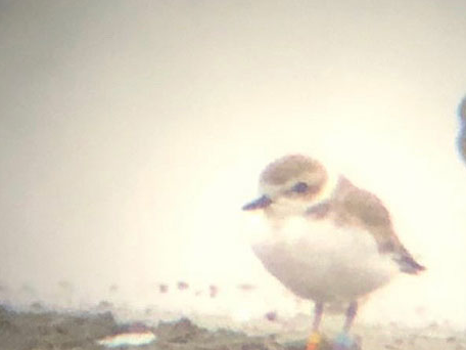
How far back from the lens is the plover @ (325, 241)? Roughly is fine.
roughly 67 cm
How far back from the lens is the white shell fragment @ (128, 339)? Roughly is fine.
roughly 69 cm
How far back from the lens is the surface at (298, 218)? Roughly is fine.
roughly 68 cm
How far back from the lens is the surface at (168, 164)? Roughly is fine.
roughly 74 cm
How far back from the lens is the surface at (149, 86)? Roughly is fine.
roughly 73 cm
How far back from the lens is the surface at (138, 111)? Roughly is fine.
roughly 74 cm
